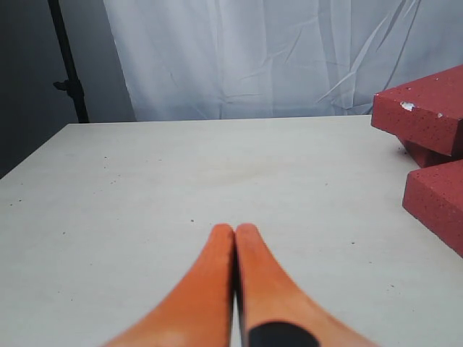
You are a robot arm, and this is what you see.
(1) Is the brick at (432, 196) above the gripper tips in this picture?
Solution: yes
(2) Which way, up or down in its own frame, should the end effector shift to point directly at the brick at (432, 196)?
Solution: down
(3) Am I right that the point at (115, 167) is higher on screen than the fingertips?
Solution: yes
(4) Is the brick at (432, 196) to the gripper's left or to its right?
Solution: right
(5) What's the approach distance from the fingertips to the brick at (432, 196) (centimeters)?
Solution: 23.2 centimetres
